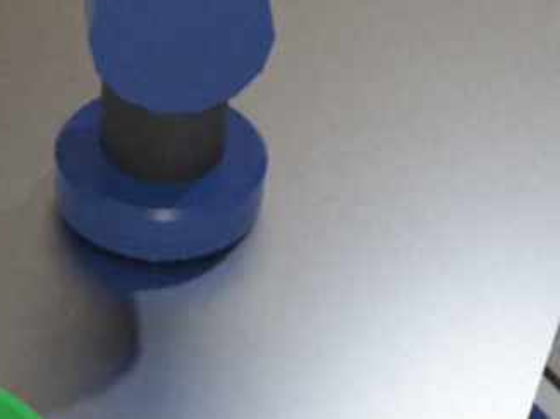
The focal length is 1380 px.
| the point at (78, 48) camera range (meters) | 0.849 |
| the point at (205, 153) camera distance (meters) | 0.704 |
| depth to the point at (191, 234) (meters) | 0.701 |
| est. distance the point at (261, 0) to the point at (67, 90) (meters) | 0.226 |
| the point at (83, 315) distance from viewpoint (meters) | 0.678 |
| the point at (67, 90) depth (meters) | 0.816 |
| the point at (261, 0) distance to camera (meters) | 0.624 |
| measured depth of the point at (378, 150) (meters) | 0.804 |
